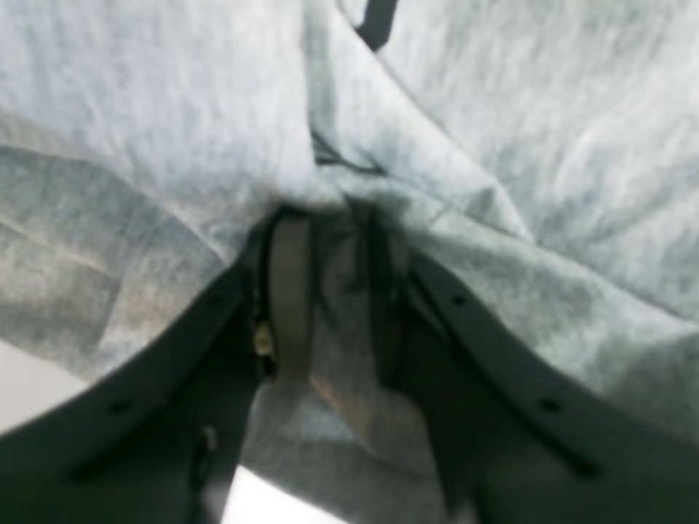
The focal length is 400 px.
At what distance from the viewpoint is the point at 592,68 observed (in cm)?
9.9

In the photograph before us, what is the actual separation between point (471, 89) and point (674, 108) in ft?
0.167

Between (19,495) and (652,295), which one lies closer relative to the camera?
(19,495)

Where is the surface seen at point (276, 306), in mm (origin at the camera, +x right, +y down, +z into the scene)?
(-17, 10, 91)

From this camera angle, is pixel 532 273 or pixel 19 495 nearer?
pixel 19 495

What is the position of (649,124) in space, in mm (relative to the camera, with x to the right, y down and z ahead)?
(76, -35, 102)

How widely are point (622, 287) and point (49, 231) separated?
0.171 metres

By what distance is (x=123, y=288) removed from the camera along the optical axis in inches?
4.83

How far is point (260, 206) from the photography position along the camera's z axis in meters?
0.109

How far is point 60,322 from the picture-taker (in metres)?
0.130

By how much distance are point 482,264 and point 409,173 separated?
0.032 meters

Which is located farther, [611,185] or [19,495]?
[611,185]

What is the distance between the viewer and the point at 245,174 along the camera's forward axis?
103mm

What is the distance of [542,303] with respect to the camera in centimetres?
10.9

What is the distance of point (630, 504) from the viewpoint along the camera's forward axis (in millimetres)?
42

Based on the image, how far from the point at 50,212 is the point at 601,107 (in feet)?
0.527

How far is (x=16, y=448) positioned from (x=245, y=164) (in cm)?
7.4

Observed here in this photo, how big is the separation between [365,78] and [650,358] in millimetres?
107

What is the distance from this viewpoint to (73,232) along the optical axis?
12.2cm

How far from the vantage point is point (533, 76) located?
0.100 m

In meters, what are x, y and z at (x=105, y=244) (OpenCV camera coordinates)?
(-0.076, -0.005, 0.122)
